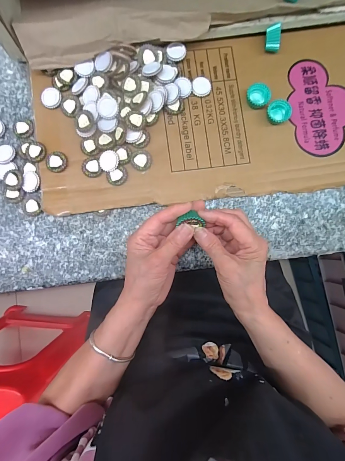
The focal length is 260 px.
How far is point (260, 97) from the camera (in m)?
0.358
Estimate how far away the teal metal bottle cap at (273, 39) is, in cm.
36.7
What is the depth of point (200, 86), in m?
0.365
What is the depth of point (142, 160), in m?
0.348
